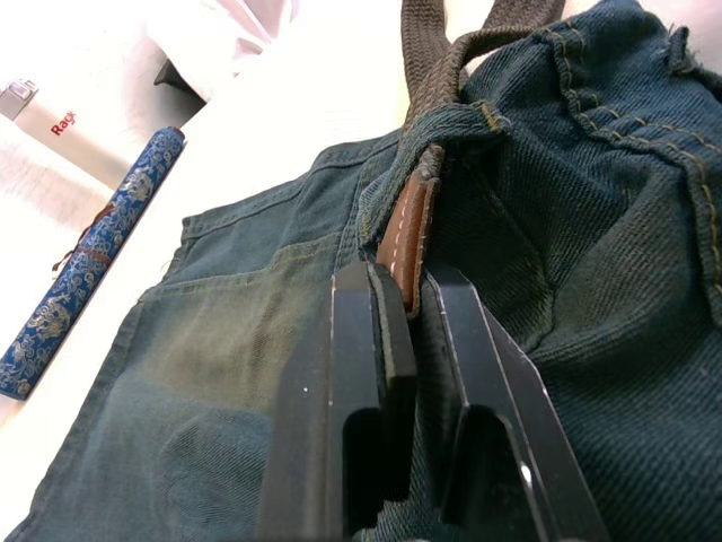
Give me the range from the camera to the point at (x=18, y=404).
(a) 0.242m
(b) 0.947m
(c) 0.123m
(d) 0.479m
d
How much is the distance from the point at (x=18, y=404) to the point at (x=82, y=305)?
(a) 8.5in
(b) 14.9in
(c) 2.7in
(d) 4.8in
d
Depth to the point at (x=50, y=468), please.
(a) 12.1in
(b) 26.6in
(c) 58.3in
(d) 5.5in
a
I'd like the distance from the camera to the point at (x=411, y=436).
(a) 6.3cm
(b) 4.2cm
a
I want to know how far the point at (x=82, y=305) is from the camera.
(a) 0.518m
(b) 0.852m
a
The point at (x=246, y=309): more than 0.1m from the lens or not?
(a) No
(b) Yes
b
